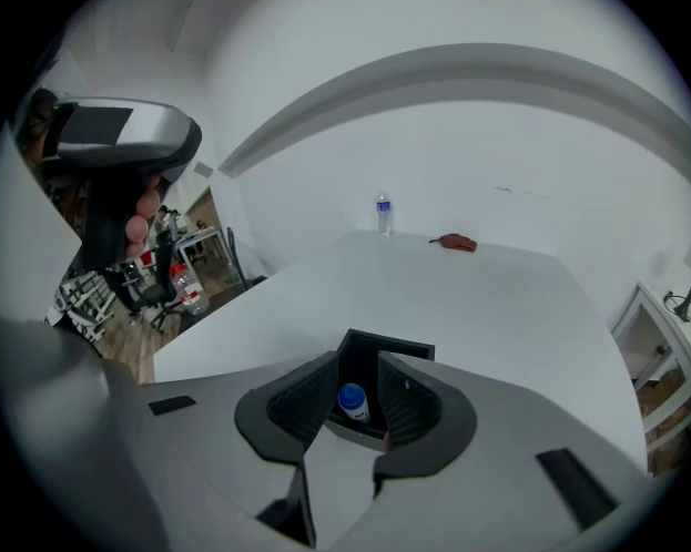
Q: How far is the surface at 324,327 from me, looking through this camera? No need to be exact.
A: about 0.33 meters
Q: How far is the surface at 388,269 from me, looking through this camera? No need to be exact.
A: about 0.48 meters
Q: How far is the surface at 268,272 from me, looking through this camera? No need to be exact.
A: about 1.80 meters
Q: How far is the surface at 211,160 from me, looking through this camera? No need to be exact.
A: about 1.15 meters
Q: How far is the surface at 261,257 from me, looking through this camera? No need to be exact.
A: about 1.75 meters
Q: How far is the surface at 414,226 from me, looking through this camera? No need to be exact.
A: about 0.67 meters
